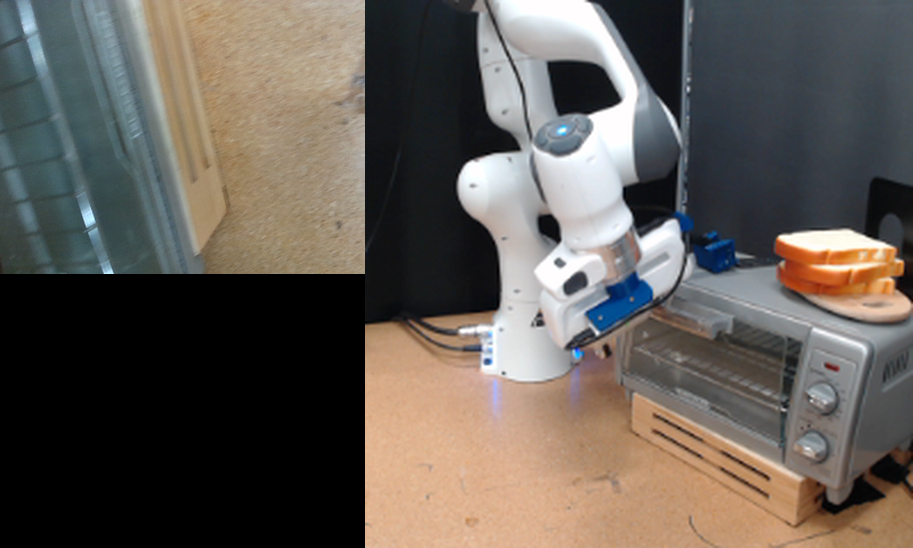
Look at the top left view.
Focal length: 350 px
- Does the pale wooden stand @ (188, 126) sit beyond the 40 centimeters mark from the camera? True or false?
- false
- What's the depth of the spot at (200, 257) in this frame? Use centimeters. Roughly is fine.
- roughly 23 centimeters
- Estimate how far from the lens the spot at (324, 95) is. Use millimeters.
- roughly 236 millimeters
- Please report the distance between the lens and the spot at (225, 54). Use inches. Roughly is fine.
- roughly 10 inches
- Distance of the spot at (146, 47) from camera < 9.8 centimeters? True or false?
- false
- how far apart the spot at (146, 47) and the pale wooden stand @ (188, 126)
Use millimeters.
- roughly 63 millimeters
